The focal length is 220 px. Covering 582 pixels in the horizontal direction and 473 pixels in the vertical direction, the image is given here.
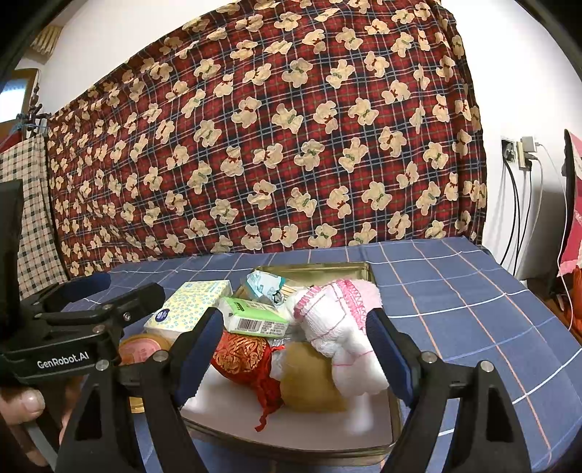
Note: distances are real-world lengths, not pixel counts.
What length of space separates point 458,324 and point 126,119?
0.955 meters

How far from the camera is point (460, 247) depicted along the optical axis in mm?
446

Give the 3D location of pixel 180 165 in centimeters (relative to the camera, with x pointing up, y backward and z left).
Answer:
(22.1, -49.7, 29.5)

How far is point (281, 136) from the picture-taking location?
47.1cm

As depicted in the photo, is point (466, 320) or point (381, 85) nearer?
point (466, 320)

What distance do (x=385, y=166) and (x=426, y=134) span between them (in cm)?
15.0

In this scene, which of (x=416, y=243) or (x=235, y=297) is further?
(x=416, y=243)

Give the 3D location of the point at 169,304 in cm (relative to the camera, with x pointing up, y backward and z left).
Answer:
(-8.0, -28.9, 18.5)

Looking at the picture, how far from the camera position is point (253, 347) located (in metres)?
0.206

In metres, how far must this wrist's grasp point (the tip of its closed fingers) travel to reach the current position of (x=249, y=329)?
0.106

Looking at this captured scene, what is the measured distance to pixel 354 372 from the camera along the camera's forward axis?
0.454ft

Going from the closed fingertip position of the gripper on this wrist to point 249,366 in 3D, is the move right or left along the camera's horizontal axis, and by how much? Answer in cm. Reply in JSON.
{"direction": "left", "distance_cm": 4.3}

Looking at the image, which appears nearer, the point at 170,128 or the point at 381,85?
the point at 381,85

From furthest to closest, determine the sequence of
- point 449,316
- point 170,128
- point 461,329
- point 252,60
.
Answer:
point 170,128 > point 252,60 > point 449,316 > point 461,329

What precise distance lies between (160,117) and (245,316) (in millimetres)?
602

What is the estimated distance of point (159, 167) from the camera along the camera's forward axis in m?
0.503

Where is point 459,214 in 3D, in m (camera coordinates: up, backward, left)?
(0.100, -0.494, -0.462)

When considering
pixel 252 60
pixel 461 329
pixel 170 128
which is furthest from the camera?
pixel 170 128

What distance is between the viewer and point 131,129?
47.6cm

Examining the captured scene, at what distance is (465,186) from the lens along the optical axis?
17.44 inches

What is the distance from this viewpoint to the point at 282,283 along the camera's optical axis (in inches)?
12.42

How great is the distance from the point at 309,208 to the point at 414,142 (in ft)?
1.050

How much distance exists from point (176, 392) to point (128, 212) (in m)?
0.727

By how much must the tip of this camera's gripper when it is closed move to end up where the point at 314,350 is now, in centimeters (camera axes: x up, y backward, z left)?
(-5.6, -6.4, -1.8)

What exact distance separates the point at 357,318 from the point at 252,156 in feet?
1.491

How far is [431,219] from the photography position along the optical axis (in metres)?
0.511

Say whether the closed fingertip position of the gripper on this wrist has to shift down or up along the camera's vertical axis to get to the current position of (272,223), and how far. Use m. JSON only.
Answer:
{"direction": "up", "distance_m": 0.106}
